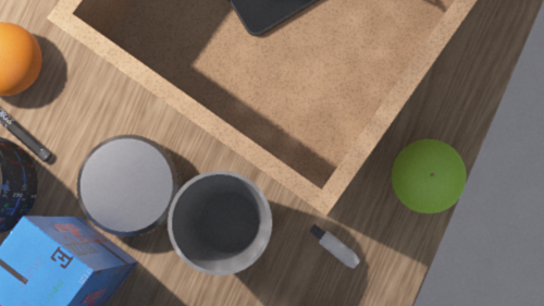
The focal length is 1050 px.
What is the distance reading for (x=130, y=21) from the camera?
916 millimetres

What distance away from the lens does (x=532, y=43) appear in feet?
5.638

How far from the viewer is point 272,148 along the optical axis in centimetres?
90.1

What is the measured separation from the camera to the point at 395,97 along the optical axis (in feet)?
2.563

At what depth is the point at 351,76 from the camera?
2.957 ft

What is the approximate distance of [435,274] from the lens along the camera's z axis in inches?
67.07

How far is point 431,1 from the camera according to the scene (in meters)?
0.902

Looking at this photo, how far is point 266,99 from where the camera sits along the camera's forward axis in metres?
0.904
